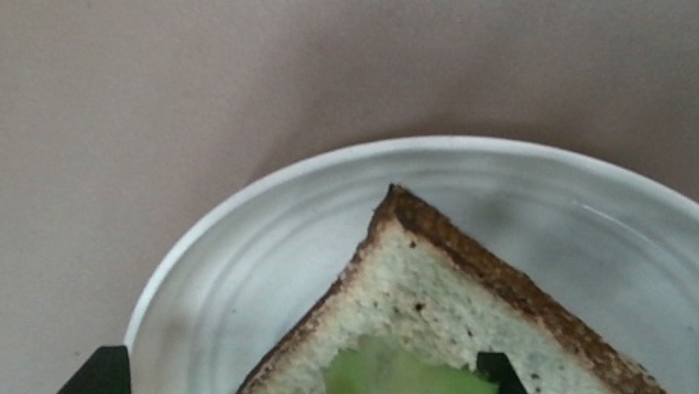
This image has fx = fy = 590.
What's the left/right, up/down, in/out move that gets the jaws onto the plate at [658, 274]? Reply in plain English.

Reaching the plate means the fingers travel 9.4 centimetres right, 2.7 centimetres up and 0.6 centimetres back.

What's the left/right, up/down, in/out move that gets the jaws onto the toast? Reply in plain English.

Reaching the toast means the fingers travel 2.9 centimetres right, 2.8 centimetres up and 1.2 centimetres back.

